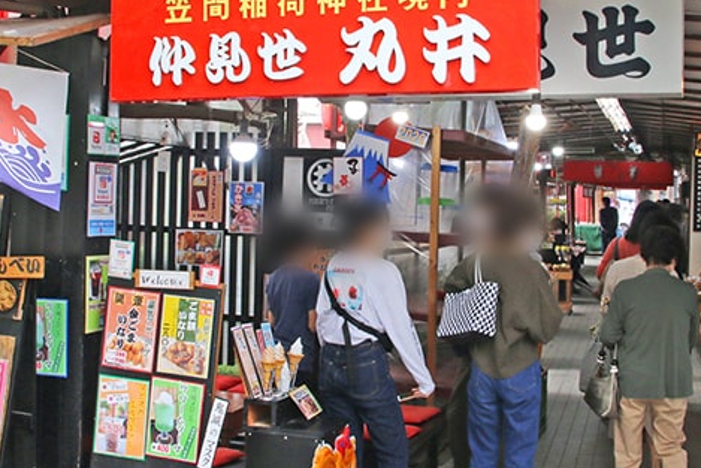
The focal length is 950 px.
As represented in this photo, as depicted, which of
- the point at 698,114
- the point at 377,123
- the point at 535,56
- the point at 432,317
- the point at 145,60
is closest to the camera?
the point at 535,56

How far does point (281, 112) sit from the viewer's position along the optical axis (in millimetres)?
9565

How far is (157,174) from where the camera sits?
923 cm

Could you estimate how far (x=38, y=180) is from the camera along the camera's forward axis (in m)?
5.78

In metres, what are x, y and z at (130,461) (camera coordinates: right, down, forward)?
(-1.30, 1.35, 5.74)

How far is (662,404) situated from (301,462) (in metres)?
2.50

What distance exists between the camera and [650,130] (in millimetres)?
20829

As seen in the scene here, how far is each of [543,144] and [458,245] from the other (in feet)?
39.7

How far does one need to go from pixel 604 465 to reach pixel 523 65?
467 cm

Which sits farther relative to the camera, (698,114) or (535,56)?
(698,114)

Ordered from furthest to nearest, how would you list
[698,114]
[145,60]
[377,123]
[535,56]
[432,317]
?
[698,114], [377,123], [432,317], [145,60], [535,56]

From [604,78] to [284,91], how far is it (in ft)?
8.05

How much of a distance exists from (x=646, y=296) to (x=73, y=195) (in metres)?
3.77

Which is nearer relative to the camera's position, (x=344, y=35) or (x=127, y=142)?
(x=344, y=35)

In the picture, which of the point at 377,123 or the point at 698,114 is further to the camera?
the point at 698,114

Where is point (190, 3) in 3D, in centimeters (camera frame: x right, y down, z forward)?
(-90, -130, 537)

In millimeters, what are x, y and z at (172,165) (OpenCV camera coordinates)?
(-1692, -658, 9099)

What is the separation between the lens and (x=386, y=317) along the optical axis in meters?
5.80

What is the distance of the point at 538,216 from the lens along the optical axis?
6.89 m

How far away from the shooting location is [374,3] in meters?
4.90

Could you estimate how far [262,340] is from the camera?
5.83 m

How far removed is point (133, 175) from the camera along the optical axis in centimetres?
937

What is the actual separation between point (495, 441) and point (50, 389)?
289cm
